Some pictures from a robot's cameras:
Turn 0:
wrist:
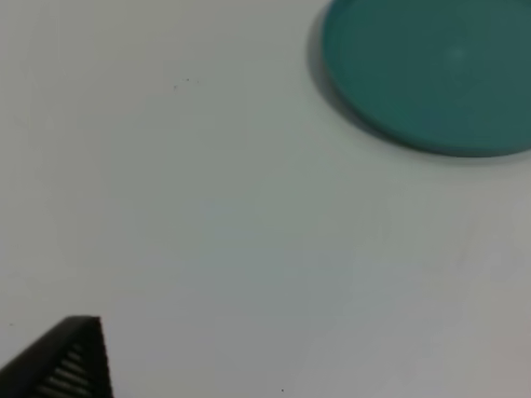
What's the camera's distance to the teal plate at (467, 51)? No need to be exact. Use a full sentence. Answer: Along the camera's viewing axis, the teal plate at (467, 51) is 0.47 m out.
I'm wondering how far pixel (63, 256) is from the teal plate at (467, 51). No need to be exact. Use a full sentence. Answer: distance from the teal plate at (467, 51) to pixel (63, 256) is roughly 0.31 m
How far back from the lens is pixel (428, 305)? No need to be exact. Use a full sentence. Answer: From the viewpoint of this photo, pixel (428, 305) is 0.35 m away.
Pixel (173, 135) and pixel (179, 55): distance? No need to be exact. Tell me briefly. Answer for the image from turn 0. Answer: The distance of pixel (173, 135) from pixel (179, 55) is about 0.08 m.
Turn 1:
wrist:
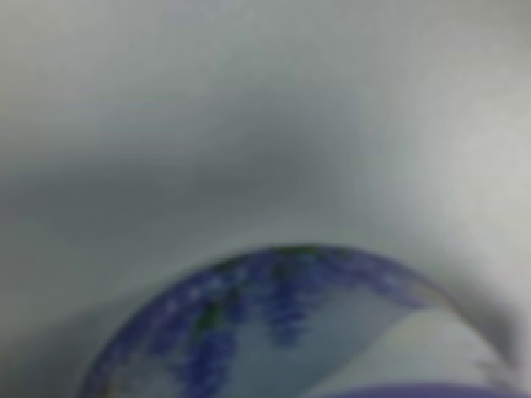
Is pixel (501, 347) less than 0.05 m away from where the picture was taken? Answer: no
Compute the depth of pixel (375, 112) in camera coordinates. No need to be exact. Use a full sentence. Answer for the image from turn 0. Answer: Seen from the camera, pixel (375, 112) lies at a depth of 0.44 m.
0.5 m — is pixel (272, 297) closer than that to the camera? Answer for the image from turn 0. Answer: yes
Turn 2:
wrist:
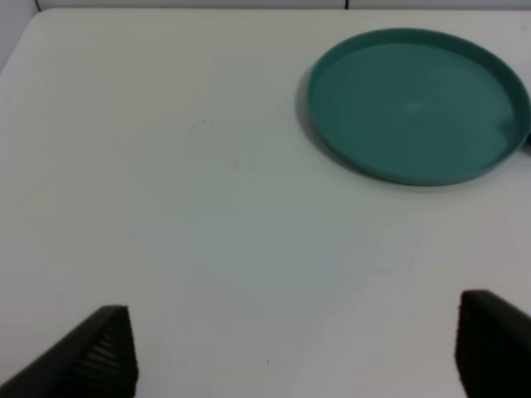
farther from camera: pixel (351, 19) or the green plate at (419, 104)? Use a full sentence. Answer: In terms of distance to the camera, between pixel (351, 19) and the green plate at (419, 104) the larger belongs to pixel (351, 19).
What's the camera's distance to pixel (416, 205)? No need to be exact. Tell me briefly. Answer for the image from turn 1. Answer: The camera sees pixel (416, 205) at a depth of 0.11 m.
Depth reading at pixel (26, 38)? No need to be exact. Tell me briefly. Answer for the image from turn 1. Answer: The distance from the camera to pixel (26, 38) is 0.09 m.
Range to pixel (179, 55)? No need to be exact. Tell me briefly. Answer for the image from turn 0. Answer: The z-distance from the camera to pixel (179, 55) is 0.49 m.
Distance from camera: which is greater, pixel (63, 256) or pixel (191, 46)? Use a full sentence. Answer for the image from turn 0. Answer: Comparing pixel (63, 256) with pixel (191, 46), the object at greater depth is pixel (191, 46).
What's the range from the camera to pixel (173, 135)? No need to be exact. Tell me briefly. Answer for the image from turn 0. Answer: Pixel (173, 135) appears at a camera distance of 0.44 m.
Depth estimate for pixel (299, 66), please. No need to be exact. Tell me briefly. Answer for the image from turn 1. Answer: The distance from the camera to pixel (299, 66) is 0.10 m.
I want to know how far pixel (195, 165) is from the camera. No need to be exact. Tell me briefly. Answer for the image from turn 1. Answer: Pixel (195, 165) has a depth from the camera of 0.10 m.
